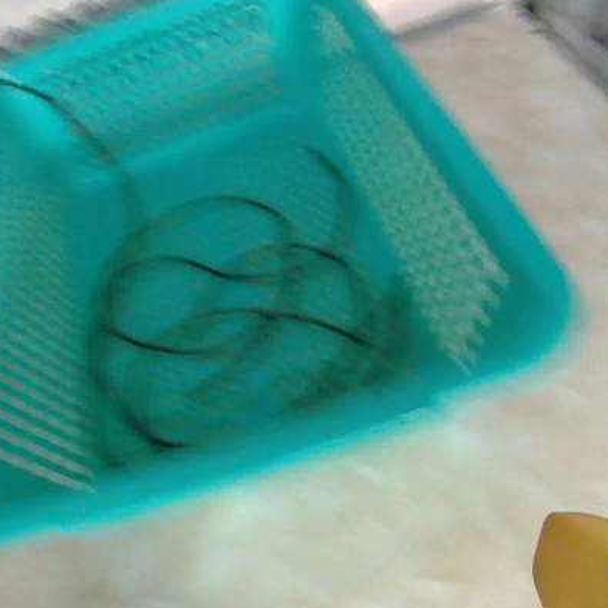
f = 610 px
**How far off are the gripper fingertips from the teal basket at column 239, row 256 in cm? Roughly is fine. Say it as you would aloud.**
Thirty-two centimetres.

